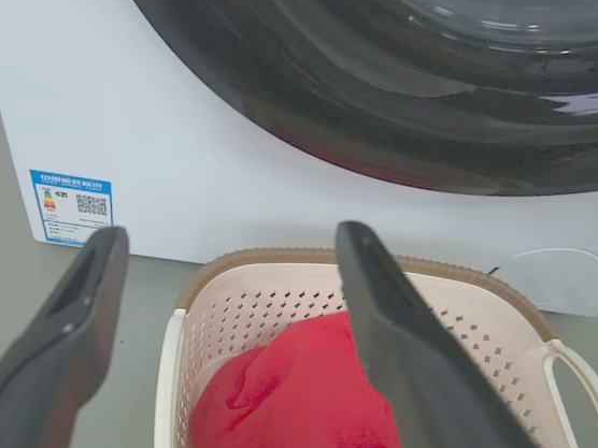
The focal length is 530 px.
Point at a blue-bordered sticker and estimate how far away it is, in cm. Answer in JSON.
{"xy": [71, 197], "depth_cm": 49.3}
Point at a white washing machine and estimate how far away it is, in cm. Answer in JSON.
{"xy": [501, 23], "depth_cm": 31.4}
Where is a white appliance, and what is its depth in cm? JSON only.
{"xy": [118, 125], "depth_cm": 40.8}
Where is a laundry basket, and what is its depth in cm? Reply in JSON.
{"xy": [262, 288], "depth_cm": 45.4}
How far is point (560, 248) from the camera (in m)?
0.481
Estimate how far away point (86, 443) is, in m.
0.462
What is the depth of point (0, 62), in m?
0.373
